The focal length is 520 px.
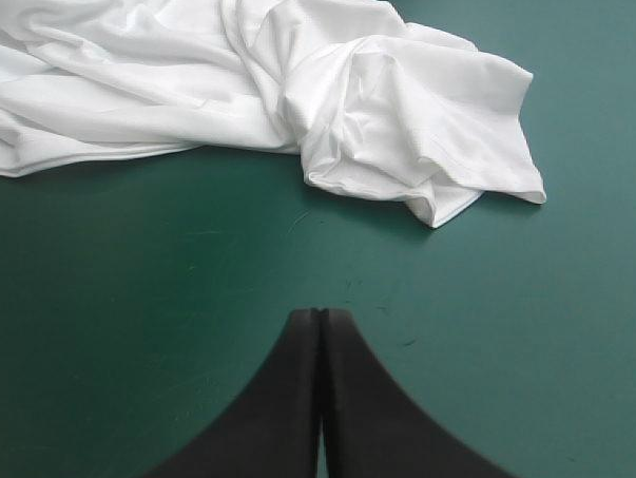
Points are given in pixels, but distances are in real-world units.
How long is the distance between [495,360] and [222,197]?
0.187 metres

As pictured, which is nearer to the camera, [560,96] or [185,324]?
[185,324]

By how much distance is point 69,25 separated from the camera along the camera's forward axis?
41.0 centimetres

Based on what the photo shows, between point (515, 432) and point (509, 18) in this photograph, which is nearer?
point (515, 432)

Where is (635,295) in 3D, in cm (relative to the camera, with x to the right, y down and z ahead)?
(18.5, 3.3, 31.1)

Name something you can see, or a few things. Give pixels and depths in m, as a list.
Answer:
- T-shirt (291, 87): 0.340 m

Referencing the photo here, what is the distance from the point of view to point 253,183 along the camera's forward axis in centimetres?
34.4

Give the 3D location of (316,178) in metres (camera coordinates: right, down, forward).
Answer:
(-0.001, -0.039, 0.333)

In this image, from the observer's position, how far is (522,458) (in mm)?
250

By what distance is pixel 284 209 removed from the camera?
33.2cm

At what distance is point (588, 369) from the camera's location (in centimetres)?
28.0

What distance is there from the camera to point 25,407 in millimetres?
245

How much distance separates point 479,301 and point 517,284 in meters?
0.028

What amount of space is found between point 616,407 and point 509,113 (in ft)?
0.729

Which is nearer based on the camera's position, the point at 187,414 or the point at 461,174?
the point at 187,414

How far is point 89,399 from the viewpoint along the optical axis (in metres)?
0.250

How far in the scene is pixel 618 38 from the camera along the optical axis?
0.500 meters

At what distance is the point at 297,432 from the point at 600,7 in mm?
612
